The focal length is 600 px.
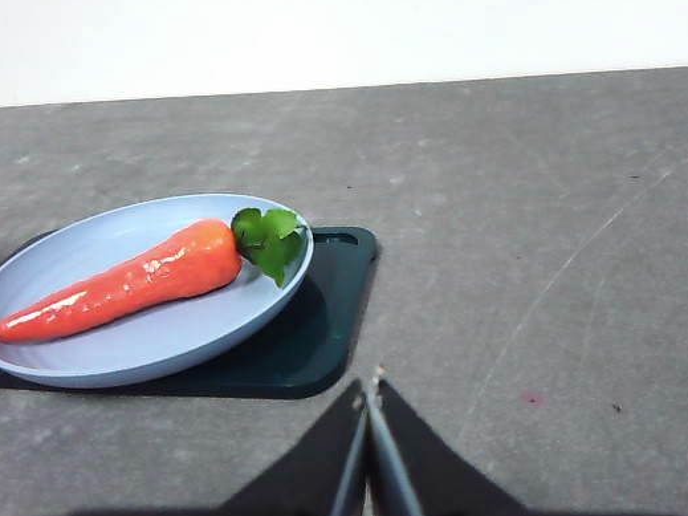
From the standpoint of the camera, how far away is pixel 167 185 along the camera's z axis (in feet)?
1.792

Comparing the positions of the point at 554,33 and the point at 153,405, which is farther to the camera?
the point at 554,33

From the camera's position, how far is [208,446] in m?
0.279

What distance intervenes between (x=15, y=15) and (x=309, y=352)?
27.29 inches

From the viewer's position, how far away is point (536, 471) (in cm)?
24.2

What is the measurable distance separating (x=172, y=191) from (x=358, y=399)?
45.4cm

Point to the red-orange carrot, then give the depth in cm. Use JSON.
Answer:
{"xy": [118, 283], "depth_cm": 34.7}

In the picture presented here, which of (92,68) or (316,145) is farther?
(92,68)

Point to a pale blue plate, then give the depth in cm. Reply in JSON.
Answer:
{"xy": [39, 268], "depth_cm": 39.4}

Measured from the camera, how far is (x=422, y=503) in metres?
0.079

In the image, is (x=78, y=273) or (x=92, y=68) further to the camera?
(x=92, y=68)

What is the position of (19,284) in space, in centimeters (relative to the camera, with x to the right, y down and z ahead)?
(-20.0, 1.7, 37.9)

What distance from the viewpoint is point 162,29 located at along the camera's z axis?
2.457 feet

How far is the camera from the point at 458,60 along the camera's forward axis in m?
0.705

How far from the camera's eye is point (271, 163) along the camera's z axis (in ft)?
1.845

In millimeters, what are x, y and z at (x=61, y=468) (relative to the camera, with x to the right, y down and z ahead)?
(-130, 97, 279)

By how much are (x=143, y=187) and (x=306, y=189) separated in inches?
6.09

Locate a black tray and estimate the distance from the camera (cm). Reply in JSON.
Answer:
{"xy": [333, 315], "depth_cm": 34.0}

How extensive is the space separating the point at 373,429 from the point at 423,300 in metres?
0.247

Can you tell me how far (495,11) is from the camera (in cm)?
67.1
